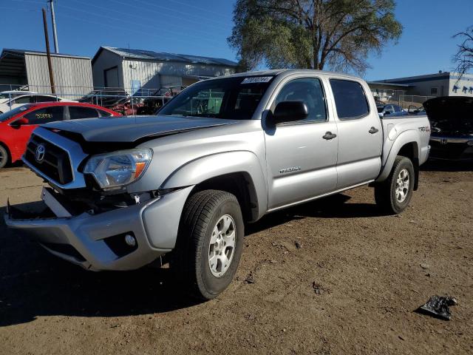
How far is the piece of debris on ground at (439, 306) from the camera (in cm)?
299.0
